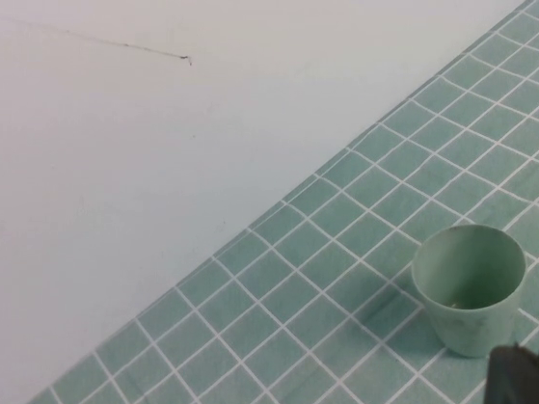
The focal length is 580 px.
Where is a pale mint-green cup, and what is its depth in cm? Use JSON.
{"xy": [469, 269], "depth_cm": 45.8}
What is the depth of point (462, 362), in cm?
45.8
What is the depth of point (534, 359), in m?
0.102
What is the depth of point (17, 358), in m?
0.519
